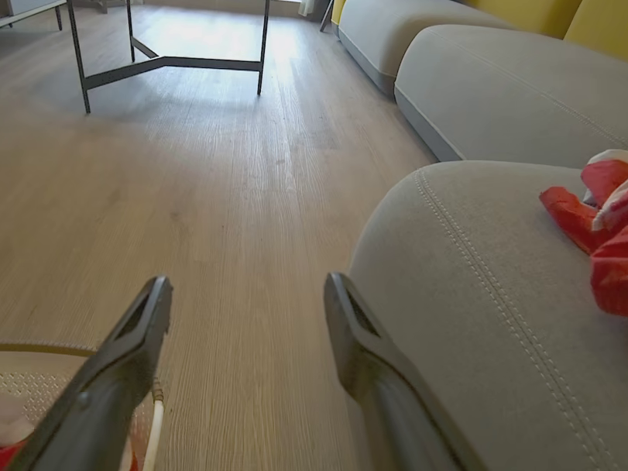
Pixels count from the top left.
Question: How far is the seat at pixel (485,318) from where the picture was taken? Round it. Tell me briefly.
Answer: Maybe 32 cm.

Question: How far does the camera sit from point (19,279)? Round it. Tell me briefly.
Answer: Maybe 64 cm.

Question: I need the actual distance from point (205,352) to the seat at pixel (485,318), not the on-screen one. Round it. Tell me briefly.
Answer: roughly 43 cm

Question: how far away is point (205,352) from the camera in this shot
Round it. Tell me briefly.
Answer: Depth: 61 cm.

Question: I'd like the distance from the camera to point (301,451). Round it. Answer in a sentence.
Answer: It's 52 cm away.

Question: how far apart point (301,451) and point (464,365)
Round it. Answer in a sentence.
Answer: The distance is about 30 cm.

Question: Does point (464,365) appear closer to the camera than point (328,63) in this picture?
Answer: yes

